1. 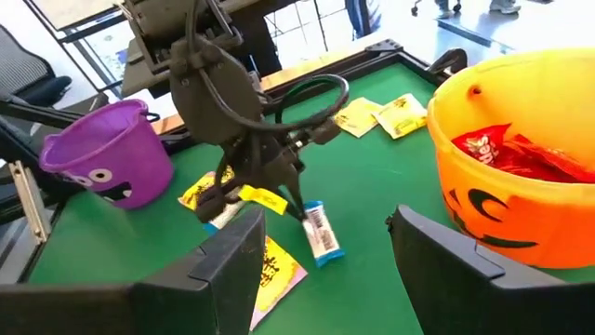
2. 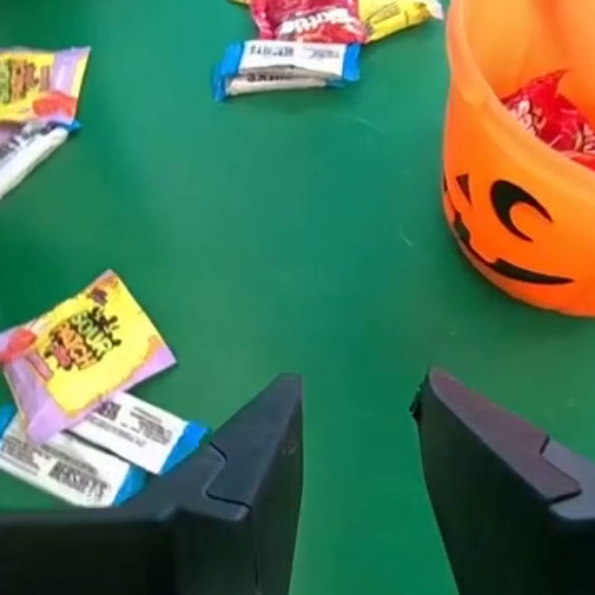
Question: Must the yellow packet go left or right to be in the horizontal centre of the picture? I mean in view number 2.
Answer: right

